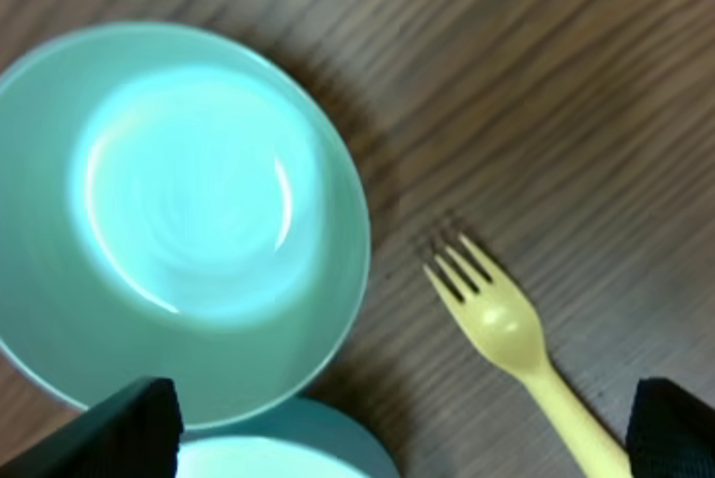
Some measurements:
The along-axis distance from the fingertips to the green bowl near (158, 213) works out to 125 millimetres.
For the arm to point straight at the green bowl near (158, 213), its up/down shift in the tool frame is 31 millimetres down.
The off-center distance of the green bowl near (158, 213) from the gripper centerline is 84 millimetres to the left.
